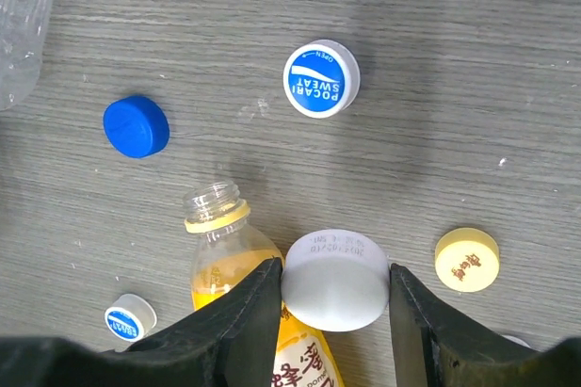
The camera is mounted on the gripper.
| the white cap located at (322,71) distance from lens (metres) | 0.162 |
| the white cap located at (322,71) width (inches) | 1.2 |
